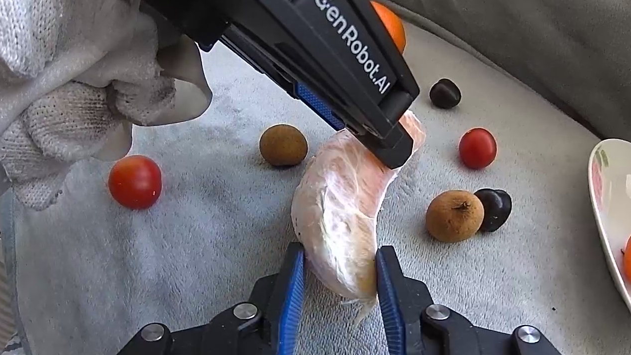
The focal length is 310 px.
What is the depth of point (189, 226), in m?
0.147
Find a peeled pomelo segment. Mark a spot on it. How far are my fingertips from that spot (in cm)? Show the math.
Where the fingertips would meet: pixel (340, 260), depth: about 12.9 cm
Peeled pomelo segment: pixel (339, 196), depth: about 12.1 cm
Forward = object depth - fingertip depth = 12.1 - 12.9 = -0.8 cm
Right of the fingertips: about 0.0 cm
Down from the fingertips: about -2.8 cm
Distance = sqrt(forward^2 + right^2 + down^2) = sqrt((-0.8)^2 + 0.0^2 + (-2.8)^2) = 2.9 cm
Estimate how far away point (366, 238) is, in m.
0.120
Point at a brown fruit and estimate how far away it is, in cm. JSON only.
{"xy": [455, 212], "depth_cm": 13.7}
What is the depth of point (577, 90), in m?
0.216
